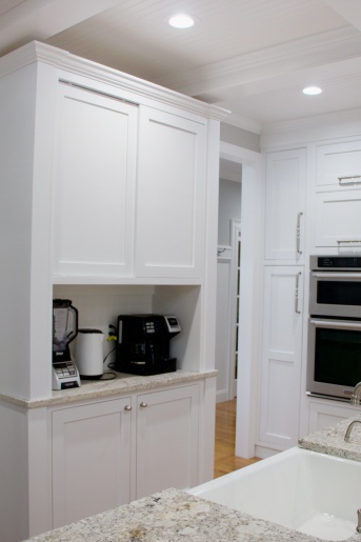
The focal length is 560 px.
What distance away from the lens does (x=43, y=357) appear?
2425 millimetres

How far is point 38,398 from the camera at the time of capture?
2.40 metres

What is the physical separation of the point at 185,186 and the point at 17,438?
60.8 inches

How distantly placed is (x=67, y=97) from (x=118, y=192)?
0.49m

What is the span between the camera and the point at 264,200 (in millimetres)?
4216

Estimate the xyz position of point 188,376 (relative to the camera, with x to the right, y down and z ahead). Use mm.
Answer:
(47, 580, 3070)

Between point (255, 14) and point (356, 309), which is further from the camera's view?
point (356, 309)

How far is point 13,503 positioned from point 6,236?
119 centimetres

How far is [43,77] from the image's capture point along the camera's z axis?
2409mm

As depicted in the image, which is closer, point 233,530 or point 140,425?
point 233,530

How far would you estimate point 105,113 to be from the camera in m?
2.69

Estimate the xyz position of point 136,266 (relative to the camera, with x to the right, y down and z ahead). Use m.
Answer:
(-0.22, -0.02, 2.83)

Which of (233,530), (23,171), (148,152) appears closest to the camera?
(233,530)

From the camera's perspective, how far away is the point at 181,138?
3053 mm

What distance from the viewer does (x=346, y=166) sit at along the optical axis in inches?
149

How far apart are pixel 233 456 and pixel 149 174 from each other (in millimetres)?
2427

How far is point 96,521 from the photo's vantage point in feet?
4.11

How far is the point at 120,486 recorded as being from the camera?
2.75 meters

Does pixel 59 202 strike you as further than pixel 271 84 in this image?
No

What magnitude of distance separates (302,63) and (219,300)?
362 centimetres

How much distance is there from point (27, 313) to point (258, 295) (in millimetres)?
2185

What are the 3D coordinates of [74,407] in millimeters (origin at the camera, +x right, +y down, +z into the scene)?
(-483, 622, 2541)

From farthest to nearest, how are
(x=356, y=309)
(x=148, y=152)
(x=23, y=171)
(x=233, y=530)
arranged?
(x=356, y=309), (x=148, y=152), (x=23, y=171), (x=233, y=530)
